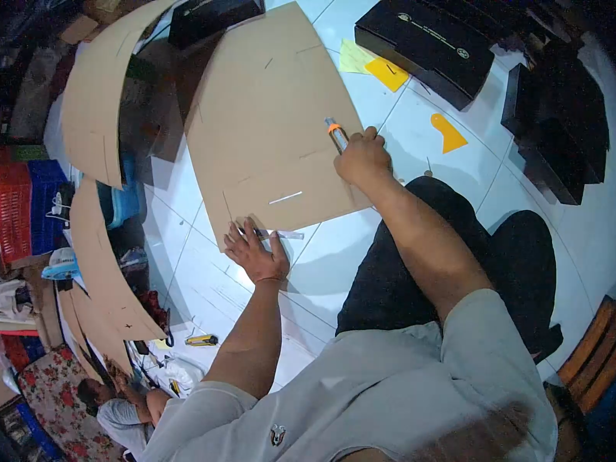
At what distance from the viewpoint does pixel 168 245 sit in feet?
2.08

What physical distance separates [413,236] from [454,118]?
0.36 m

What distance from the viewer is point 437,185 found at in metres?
0.41

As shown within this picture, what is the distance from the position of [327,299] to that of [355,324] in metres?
0.10

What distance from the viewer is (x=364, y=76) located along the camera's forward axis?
1.520ft

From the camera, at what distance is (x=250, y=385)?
0.30 metres

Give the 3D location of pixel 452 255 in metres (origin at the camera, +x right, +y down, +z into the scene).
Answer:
(0.203, 0.032, 0.287)

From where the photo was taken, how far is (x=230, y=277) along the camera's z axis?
0.61 meters

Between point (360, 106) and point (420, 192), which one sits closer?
point (420, 192)

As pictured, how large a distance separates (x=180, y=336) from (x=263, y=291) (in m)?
0.45

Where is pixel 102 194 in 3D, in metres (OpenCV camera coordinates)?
(-0.597, -0.113, 0.492)

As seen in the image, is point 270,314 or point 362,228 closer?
point 270,314

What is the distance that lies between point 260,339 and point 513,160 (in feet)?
2.35

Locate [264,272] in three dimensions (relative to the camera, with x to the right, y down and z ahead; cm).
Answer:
(-9.8, 9.5, 53.0)

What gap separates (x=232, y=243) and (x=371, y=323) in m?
0.37

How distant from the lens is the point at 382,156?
0.41m

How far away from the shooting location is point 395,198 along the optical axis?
349 millimetres

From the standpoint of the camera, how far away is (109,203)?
49.7 centimetres

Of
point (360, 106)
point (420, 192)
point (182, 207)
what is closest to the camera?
point (420, 192)

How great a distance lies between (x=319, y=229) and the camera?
545mm

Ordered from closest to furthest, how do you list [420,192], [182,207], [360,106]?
[420,192]
[360,106]
[182,207]

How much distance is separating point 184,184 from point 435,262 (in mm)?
624

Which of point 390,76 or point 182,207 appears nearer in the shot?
point 390,76
